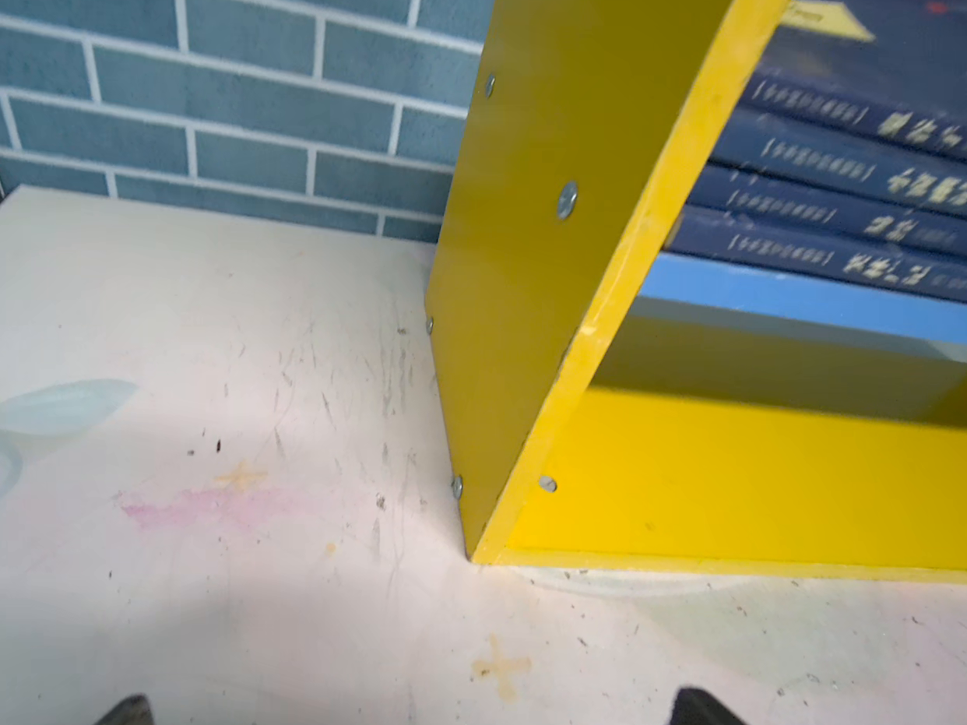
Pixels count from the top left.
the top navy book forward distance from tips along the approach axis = 139 millimetres
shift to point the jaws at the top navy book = 167 millimetres right, 102 millimetres up
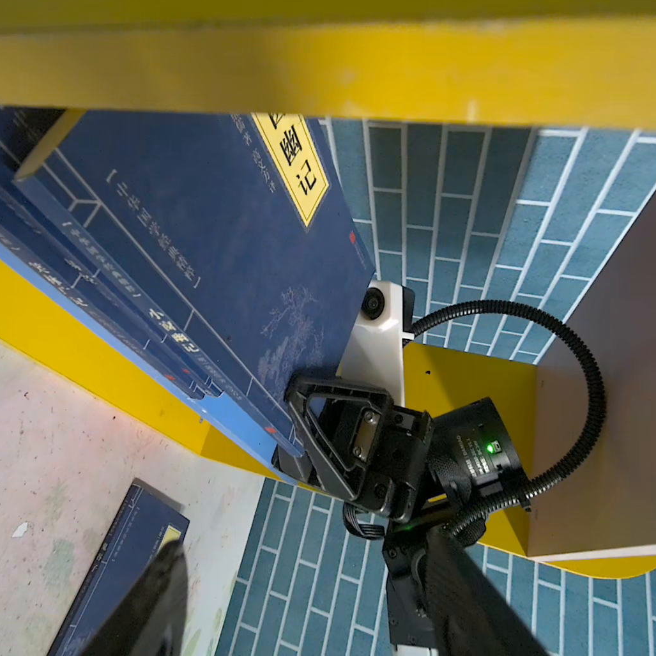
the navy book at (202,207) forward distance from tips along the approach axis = 77 millimetres
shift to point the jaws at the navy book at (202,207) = 36 millimetres left, 49 millimetres up
